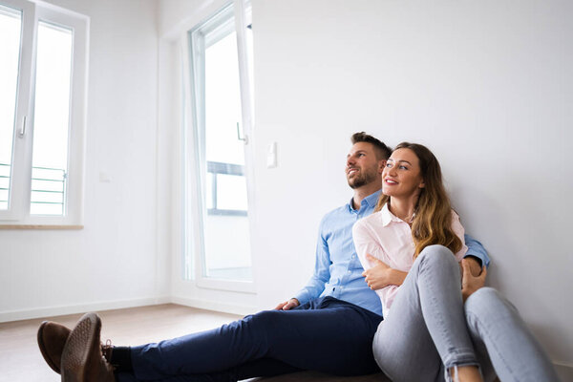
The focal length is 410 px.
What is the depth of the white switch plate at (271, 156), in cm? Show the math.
Endpoints: (272, 142), (272, 168)
Real size: about 15.5 cm
Apparent size = 168 - 142 = 26 px
Distance = focal length * real size / apparent size = 410 * 15.5 / 26 = 244.4 cm
